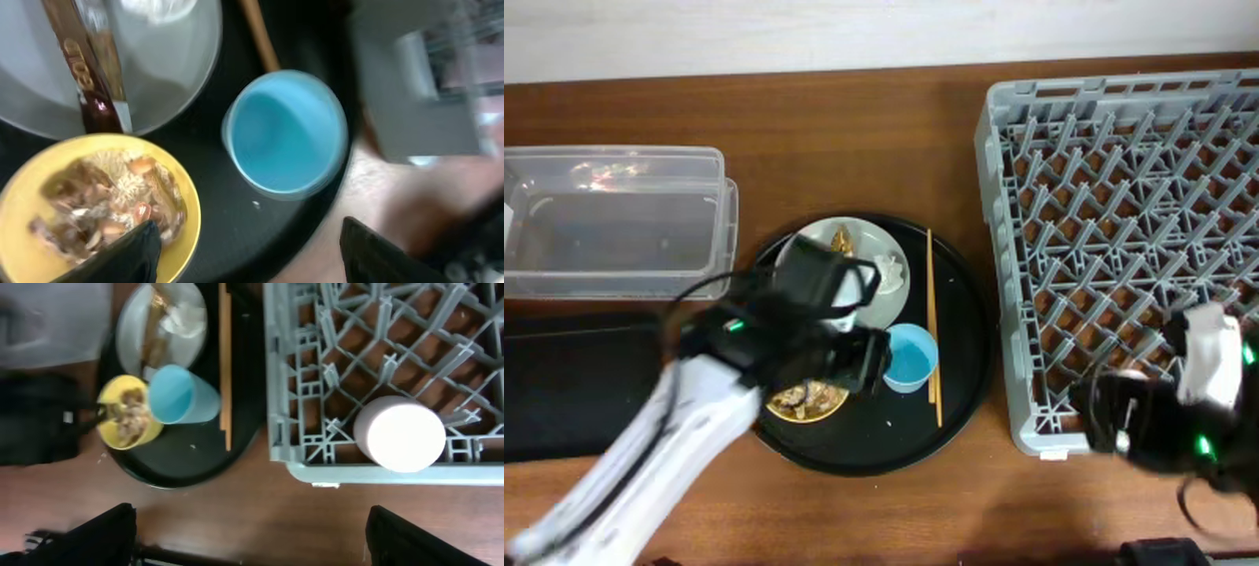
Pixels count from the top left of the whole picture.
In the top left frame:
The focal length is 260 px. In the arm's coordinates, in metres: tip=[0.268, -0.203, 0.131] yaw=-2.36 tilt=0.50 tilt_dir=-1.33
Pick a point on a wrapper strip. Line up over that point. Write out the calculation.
Wrapper strip: pixel (78, 64)
Spot straight below the gripper: (208, 173)
Offset right in the image: about -0.092 m
Offset up in the image: about 0.082 m
Image right, in the arm's axes = (cos(yaw), sin(yaw)) = (cos(-2.36), sin(-2.36)) = (-0.710, -0.704)
Image up, in the arm's axes = (-sin(yaw), cos(yaw)) = (0.704, -0.710)
Move = offset right * image right + offset up * image up = -0.092 * (-0.710, -0.704) + 0.082 * (0.704, -0.710) = (0.123, 0.007) m
Target = tip + move = (0.268, -0.203) + (0.123, 0.007) = (0.391, -0.196) m
Length of the move = sqrt(0.123^2 + 0.007^2) = 0.123 m
Lined up to begin with (within 0.02 m)? 0.123 >= 0.02, so no
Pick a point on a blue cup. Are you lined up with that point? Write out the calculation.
Blue cup: pixel (285, 128)
Spot straight below the gripper: (208, 173)
Offset right in the image: about 0.061 m
Offset up in the image: about 0.040 m
Image right, in the arm's axes = (cos(yaw), sin(yaw)) = (cos(-2.36), sin(-2.36)) = (-0.710, -0.704)
Image up, in the arm's axes = (-sin(yaw), cos(yaw)) = (0.704, -0.710)
Move = offset right * image right + offset up * image up = 0.061 * (-0.710, -0.704) + 0.040 * (0.704, -0.710) = (-0.015, -0.071) m
Target = tip + move = (0.268, -0.203) + (-0.015, -0.071) = (0.253, -0.274) m
Length of the move = sqrt((-0.015)^2 + (-0.071)^2) = 0.073 m
Lined up (within 0.02 m)? 0.073 >= 0.02, so no
